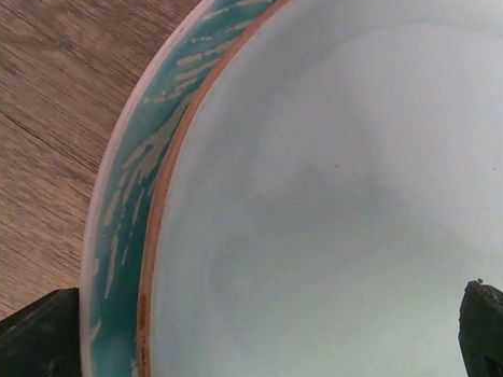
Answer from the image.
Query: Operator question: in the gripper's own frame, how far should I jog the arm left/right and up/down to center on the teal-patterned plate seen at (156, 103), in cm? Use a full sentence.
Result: The sideways and vertical offset from the gripper's axis to the teal-patterned plate seen at (156, 103) is 2.7 centimeters to the left and 4.2 centimeters up.
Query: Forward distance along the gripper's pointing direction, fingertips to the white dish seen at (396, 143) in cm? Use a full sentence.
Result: The approach-axis offset between the TCP and the white dish seen at (396, 143) is 5.1 centimeters.
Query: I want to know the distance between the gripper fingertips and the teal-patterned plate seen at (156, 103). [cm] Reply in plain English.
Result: Straight-line range from the fingertips to the teal-patterned plate seen at (156, 103): 5.5 centimeters.
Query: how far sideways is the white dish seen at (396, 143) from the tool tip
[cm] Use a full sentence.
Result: The left/right displacement of the white dish seen at (396, 143) relative to the tool tip is 3.9 centimeters to the right.
